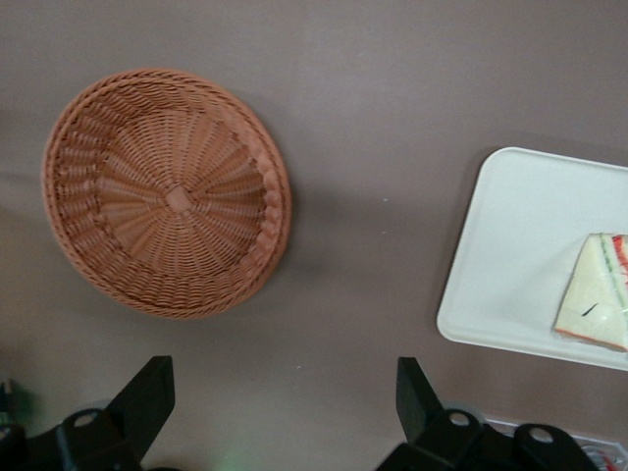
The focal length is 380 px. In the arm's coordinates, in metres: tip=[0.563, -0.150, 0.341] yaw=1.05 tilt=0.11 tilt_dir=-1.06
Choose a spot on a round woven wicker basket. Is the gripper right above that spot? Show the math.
Round woven wicker basket: pixel (166, 191)
Spot straight below the gripper: (320, 212)
Gap right in the image ≈ -0.195 m
Gap up in the image ≈ 0.030 m
Image right, in the arm's axes = (cos(yaw), sin(yaw)) = (cos(1.05), sin(1.05)) = (0.498, 0.867)
Image up, in the arm's axes = (-sin(yaw), cos(yaw)) = (-0.867, 0.498)
Move = gap right × image right + gap up × image up = -0.195 × (0.498, 0.867) + 0.030 × (-0.867, 0.498) = (-0.123, -0.154) m
Target = tip + move = (0.563, -0.150) + (-0.123, -0.154) = (0.440, -0.304) m
Length of the move = √((-0.123)² + (-0.154)²) = 0.197 m
Lined up (within 0.02 m)? 0.197 ≥ 0.02, so no
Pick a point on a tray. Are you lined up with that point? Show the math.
Tray: pixel (509, 264)
Spot straight below the gripper: (320, 212)
Gap right in the image ≈ 0.249 m
Gap up in the image ≈ -0.070 m
Image right, in the arm's axes = (cos(yaw), sin(yaw)) = (cos(1.05), sin(1.05)) = (0.498, 0.867)
Image up, in the arm's axes = (-sin(yaw), cos(yaw)) = (-0.867, 0.498)
Move = gap right × image right + gap up × image up = 0.249 × (0.498, 0.867) + (-0.070) × (-0.867, 0.498) = (0.185, 0.181) m
Target = tip + move = (0.563, -0.150) + (0.185, 0.181) = (0.748, 0.031) m
Length of the move = √(0.185² + 0.181²) = 0.259 m
Lined up (within 0.02 m)? 0.259 ≥ 0.02, so no
